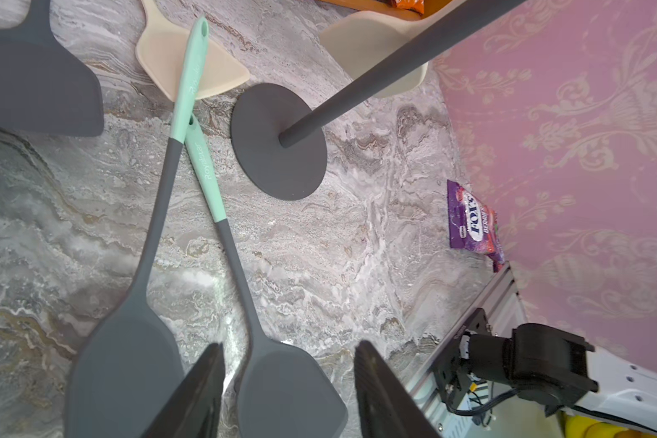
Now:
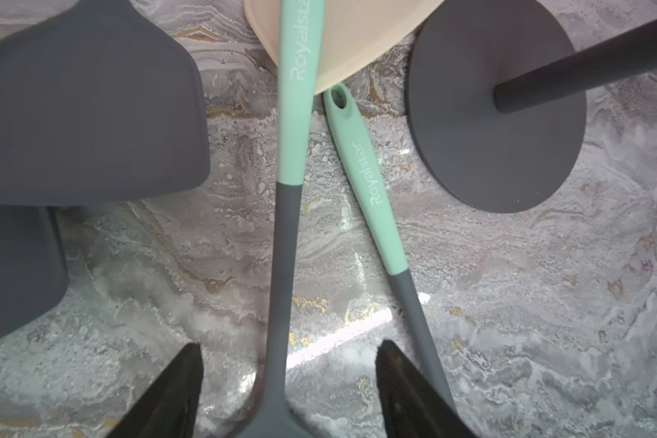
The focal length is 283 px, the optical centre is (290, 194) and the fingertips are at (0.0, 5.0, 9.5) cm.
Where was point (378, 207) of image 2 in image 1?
[209, 181]
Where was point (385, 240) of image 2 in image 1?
[213, 201]
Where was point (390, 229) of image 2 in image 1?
[216, 194]
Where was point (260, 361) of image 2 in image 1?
[120, 274]
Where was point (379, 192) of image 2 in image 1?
[210, 172]
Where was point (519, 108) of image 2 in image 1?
[291, 144]
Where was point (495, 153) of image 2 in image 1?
[280, 166]
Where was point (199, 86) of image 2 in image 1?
[99, 90]
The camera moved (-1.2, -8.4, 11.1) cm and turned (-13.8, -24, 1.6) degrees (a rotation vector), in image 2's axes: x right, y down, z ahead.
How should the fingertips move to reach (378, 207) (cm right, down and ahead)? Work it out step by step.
In image 1: (209, 181)
Lens distortion: small
With the camera's turn undone = (209, 181) rotated by (13.8, 24, -1.6) degrees = (328, 112)
Disparity in y = 112 − 207 = -95 px
Pixels from centre = 112 − 194 = -82 px
Depth = (focal length × move down − pixels from centre × move ahead) / disparity = (283 × (-8.4) − (-82) × 11.1) / (-95) = (-2377.2 − (-910.2)) / (-95) = -1467 / (-95) = 15.4 cm
Right of the camera = (x − centre x) × depth / focal length = (378 − 290) × 15.4 / 283 = 4.8 cm
Down from the camera = (y − centre y) × depth / focal length = (207 − 194) × 15.4 / 283 = 0.7 cm
Offset = (right, down, depth) − fingertips = (4.8, 0.7, 15.4) − (0.0, 5.0, 9.5) = (4.8, -4.3, 5.9) cm
Between the fingers? no
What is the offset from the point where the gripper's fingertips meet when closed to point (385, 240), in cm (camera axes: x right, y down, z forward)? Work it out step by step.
In image 1: (213, 201)
Lens distortion: small
With the camera's turn undone = (213, 201) rotated by (13.8, 24, -1.6) degrees = (333, 132)
Disparity in y = 132 − 240 = -108 px
Pixels from centre = 132 − 194 = -62 px
Depth = (focal length × move down − pixels from centre × move ahead) / disparity = (283 × (-8.4) − (-62) × 11.1) / (-108) = (-2377.2 − (-688.2)) / (-108) = -1689 / (-108) = 15.6 cm
Right of the camera = (x − centre x) × depth / focal length = (385 − 290) × 15.6 / 283 = 5.2 cm
Down from the camera = (y − centre y) × depth / focal length = (240 − 194) × 15.6 / 283 = 2.5 cm
Offset = (right, down, depth) − fingertips = (5.2, 2.5, 15.6) − (0.0, 5.0, 9.5) = (5.2, -2.5, 6.1) cm
Between the fingers? no
